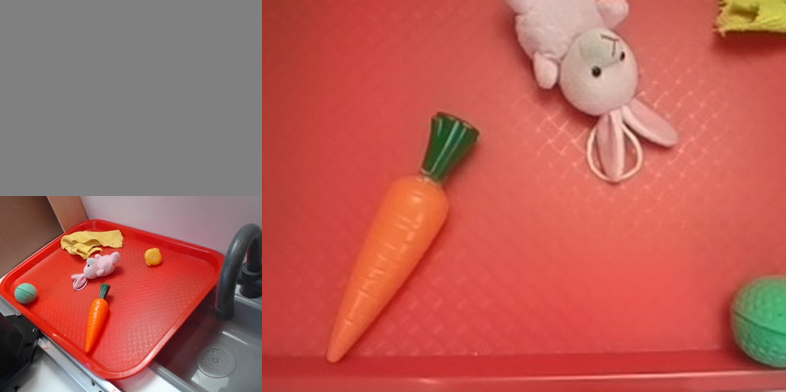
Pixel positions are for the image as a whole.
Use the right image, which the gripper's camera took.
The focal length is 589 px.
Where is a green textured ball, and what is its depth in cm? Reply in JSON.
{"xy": [778, 322], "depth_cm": 26.4}
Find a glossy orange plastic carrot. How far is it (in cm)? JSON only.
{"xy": [392, 258], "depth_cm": 26.9}
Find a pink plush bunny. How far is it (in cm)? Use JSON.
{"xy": [580, 54], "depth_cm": 26.5}
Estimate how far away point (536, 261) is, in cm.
29.1
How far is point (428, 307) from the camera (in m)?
0.287
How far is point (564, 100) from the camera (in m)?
0.295
